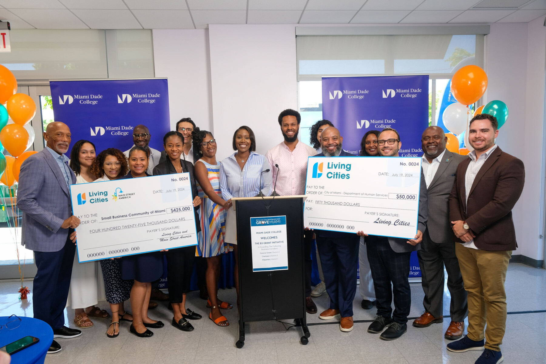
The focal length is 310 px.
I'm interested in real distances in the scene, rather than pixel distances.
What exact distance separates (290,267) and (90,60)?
4.17 m

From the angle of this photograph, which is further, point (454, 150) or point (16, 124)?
point (454, 150)

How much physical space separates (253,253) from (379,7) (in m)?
3.59

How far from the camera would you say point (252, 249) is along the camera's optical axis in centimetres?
264

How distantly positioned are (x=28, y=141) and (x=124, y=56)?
1753mm

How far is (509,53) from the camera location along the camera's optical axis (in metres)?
4.75

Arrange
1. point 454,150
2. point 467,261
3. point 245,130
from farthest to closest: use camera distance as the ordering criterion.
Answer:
point 454,150
point 245,130
point 467,261

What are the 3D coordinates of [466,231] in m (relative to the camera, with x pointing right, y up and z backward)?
(1.49, -0.38, -2.40)

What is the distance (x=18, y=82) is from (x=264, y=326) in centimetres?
480

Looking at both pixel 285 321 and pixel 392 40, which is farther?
pixel 392 40

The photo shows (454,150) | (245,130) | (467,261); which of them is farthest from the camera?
(454,150)

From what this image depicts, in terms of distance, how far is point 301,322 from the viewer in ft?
9.27

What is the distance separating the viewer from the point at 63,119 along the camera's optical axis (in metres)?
3.92

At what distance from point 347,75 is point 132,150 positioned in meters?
3.36

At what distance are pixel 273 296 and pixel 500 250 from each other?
1.78 metres

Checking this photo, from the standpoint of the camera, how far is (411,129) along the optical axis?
4.11 meters

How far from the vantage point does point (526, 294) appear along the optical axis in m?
3.66

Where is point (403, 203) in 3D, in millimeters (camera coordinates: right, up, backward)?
(1076, -181, -2572)

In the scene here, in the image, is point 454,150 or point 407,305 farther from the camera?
point 454,150

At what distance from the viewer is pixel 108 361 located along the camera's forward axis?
2.56 metres

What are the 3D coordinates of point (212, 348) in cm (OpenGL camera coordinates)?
(-52, -143, -270)

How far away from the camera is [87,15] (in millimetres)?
3996

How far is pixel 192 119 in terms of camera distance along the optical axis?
180 inches
